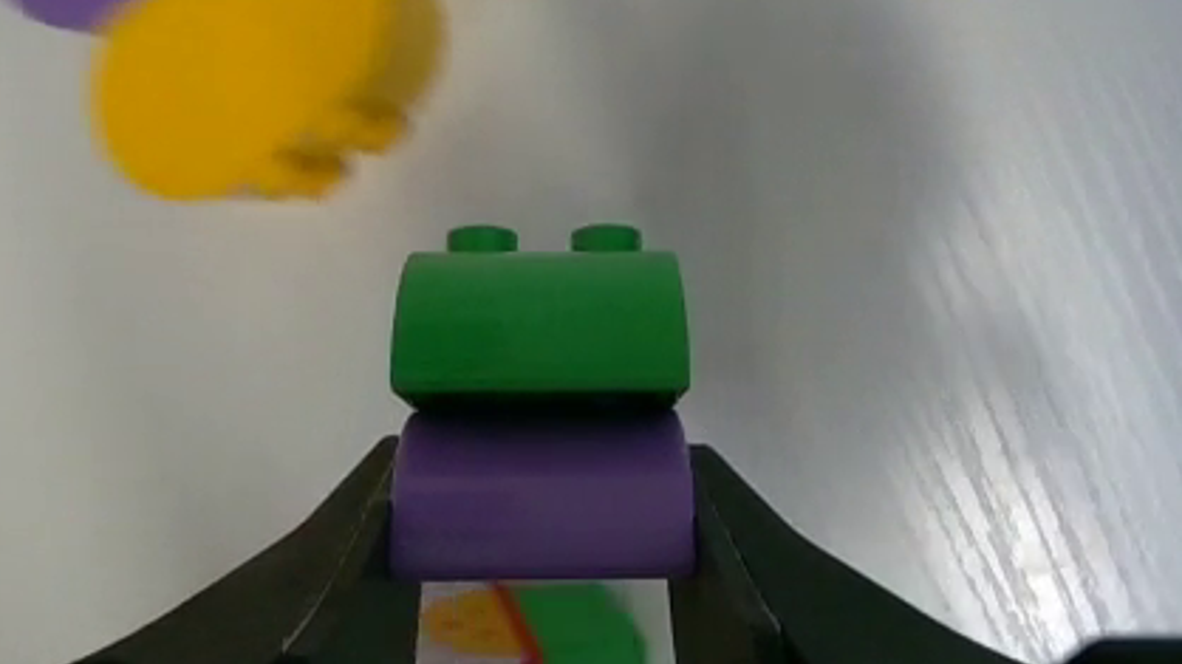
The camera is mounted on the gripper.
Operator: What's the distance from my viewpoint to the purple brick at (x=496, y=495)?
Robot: around 5 inches
